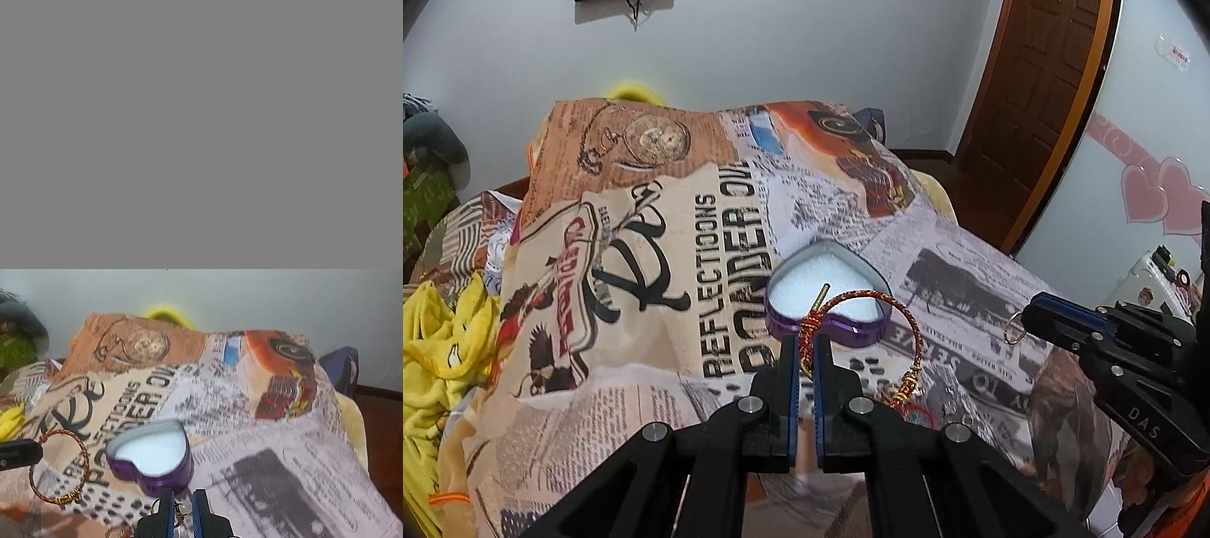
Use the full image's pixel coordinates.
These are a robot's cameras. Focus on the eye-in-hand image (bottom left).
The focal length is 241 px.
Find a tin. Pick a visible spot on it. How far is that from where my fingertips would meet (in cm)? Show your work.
Where the fingertips would meet: pixel (181, 504), depth ~ 12.9 cm
Tin: pixel (163, 477), depth ~ 23.5 cm
Forward = object depth - fingertip depth = 23.5 - 12.9 = 10.6 cm
Right of the fingertips ~ -1.6 cm
Down from the fingertips ~ 0.2 cm
Distance = sqrt(forward**2 + right**2 + down**2) = sqrt(10.6**2 + (-1.6)**2 + 0.2**2) = 10.7 cm
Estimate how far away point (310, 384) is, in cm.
46.7
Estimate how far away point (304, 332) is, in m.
1.25
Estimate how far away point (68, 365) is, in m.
0.62
